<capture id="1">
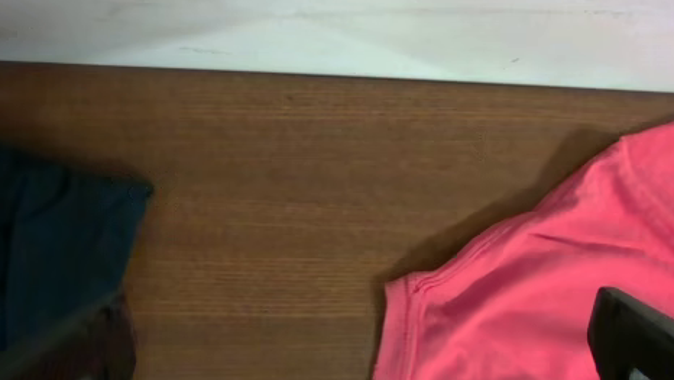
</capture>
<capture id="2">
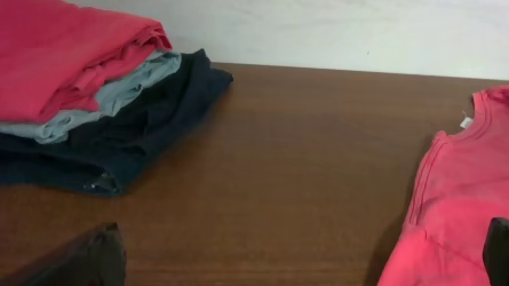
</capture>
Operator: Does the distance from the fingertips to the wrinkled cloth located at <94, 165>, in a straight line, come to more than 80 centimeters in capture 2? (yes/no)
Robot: no
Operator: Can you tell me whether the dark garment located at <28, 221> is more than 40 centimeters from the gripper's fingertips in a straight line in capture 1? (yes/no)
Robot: no
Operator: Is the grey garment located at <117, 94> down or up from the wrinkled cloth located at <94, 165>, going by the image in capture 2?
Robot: up
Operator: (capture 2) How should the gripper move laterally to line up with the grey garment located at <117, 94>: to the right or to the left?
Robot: left
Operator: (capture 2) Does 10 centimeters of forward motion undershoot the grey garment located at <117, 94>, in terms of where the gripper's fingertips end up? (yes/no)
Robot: yes
